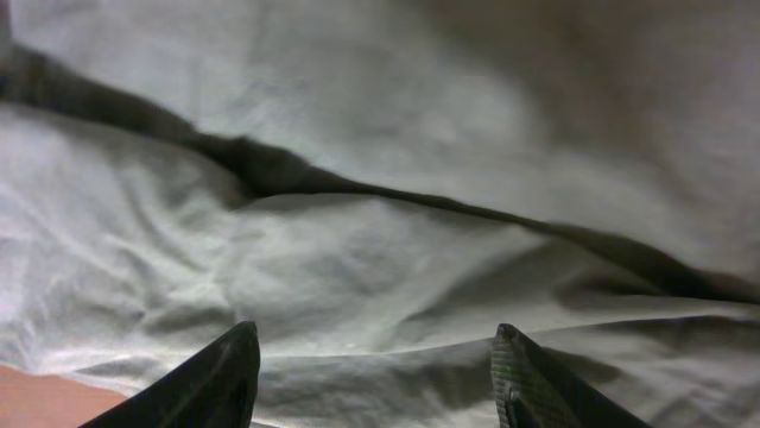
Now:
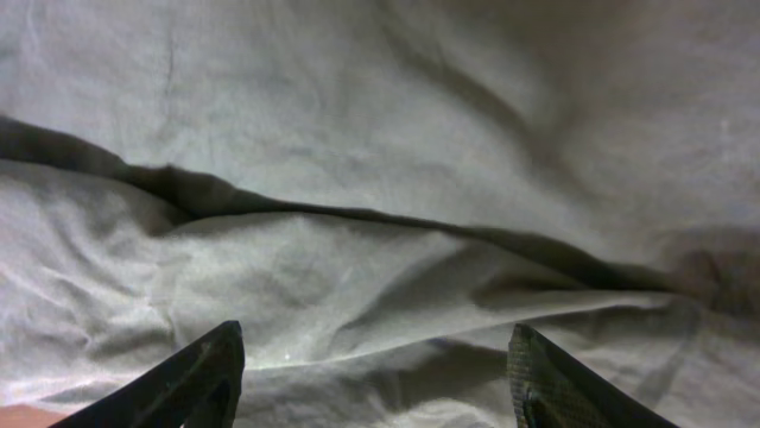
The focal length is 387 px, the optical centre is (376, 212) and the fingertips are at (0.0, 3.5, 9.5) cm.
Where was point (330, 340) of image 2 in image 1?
[394, 331]
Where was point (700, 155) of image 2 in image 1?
out of view
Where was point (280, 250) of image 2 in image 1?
[354, 233]
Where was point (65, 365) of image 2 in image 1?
[118, 338]
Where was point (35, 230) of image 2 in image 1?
[104, 194]
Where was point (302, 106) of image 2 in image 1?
[391, 81]
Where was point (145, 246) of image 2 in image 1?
[219, 220]
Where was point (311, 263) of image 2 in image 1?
[384, 249]
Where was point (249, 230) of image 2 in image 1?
[326, 210]
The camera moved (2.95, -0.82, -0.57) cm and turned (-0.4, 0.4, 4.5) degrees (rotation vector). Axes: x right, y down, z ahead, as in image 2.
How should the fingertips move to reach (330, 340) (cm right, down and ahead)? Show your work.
In image 1: (394, 331)
Lens distortion: small
With the camera's turn undone = (394, 331) rotated by (0.4, -0.4, -4.5) degrees = (400, 326)
Shift in x = 400 − 330 = 70 px
Pixels from centre = 400 − 376 = 24 px
Depth = (focal length × move right − pixels from centre × move ahead) ÷ shift = (387 × 2.95 − 24 × (-0.57)) ÷ 70 = (1141.65 − (-13.68)) ÷ 70 = 1155.33 ÷ 70 = 16.5 cm
Right of the camera = (x − centre x) × depth ÷ focal length = (330 − 376) × 16.5 ÷ 387 = -2.0 cm
Down from the camera = (y − centre y) × depth ÷ focal length = (340 − 212) × 16.5 ÷ 387 = 5.5 cm
Offset = (right, down, depth) − fingertips = (-2.0, 5.5, 16.5) − (0.0, 3.5, 9.5) = (-2.0, 2.0, 7.0) cm
Is that point where the fingertips would close? no
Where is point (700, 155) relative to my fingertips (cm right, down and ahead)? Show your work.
In image 1: out of view, so can't triangulate
Estimated depth ≈ 13.0 cm
Right of the camera = (x − centre x) × depth ÷ focal length = (700 − 376) × 13.0 ÷ 387 = 10.9 cm
Down from the camera = (y − centre y) × depth ÷ focal length = (155 − 212) × 13.0 ÷ 387 = -1.9 cm
Offset = (right, down, depth) − fingertips = (10.9, -1.9, 13.0) − (0.0, 3.5, 9.5) = (10.9, -5.4, 3.5) cm
Is that point where the fingertips would close? no
